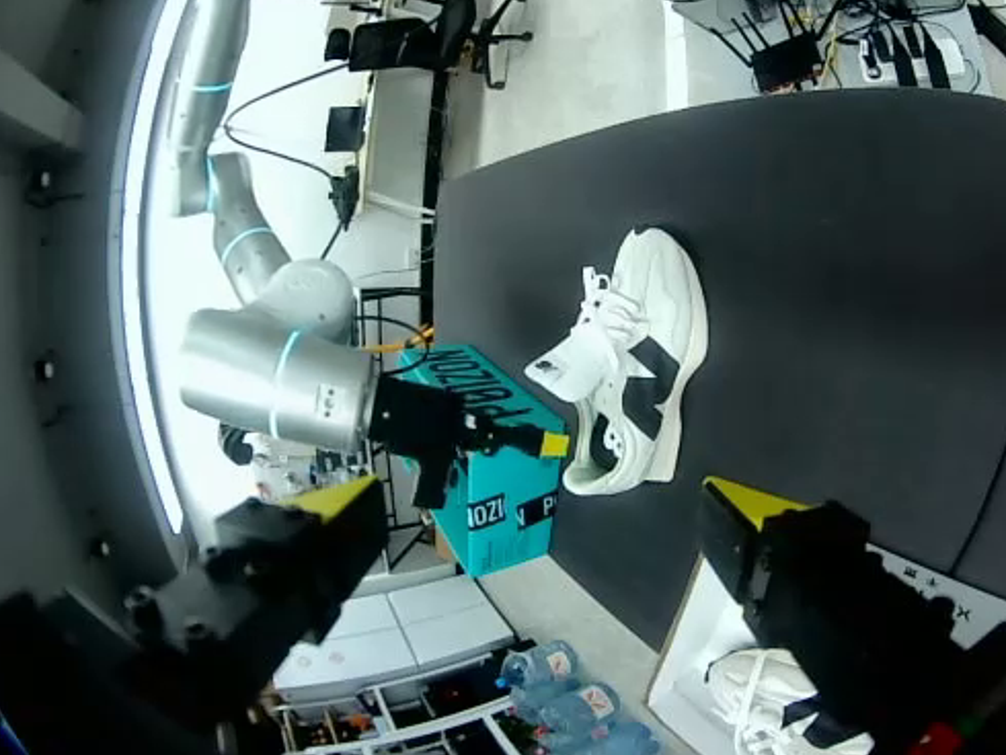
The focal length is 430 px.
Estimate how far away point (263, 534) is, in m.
0.064
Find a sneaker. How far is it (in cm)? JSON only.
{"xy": [633, 349], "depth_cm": 41.6}
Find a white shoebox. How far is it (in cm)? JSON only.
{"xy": [711, 630], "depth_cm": 38.3}
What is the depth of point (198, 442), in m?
2.690
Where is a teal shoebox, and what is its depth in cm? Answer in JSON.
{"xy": [495, 518], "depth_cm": 62.5}
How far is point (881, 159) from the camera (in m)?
0.240
